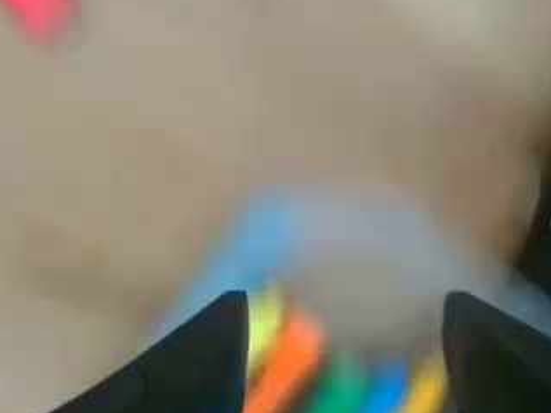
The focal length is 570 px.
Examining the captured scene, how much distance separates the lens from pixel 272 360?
221mm

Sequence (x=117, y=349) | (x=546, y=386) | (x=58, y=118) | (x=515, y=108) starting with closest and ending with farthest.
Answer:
(x=546, y=386) → (x=58, y=118) → (x=117, y=349) → (x=515, y=108)

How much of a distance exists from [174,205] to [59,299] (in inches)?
2.00

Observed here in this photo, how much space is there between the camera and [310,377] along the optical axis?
0.750 ft

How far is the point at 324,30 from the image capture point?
20.5 centimetres

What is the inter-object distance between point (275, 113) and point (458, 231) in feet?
0.318

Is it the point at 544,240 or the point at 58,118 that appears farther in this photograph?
the point at 544,240

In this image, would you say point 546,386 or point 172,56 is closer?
point 546,386

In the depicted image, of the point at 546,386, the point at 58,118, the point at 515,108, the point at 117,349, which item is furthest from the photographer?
the point at 515,108

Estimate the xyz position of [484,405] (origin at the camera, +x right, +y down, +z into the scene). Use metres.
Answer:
(0.032, 0.031, 0.085)

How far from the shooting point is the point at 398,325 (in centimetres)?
24.1

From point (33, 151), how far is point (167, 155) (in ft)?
0.139

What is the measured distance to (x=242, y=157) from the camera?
0.206 meters

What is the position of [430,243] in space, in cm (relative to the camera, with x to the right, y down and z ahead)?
(6.6, 1.6, 23.8)

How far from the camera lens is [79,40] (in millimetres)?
183

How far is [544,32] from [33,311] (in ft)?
0.743

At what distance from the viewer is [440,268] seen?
242mm

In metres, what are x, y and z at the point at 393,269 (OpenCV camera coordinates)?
(0.050, 0.027, 0.235)

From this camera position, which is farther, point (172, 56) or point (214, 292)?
point (214, 292)

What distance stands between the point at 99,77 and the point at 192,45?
0.032m

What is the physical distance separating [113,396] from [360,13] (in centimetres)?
17.7

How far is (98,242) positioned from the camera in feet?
0.651

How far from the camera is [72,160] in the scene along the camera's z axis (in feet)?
0.624
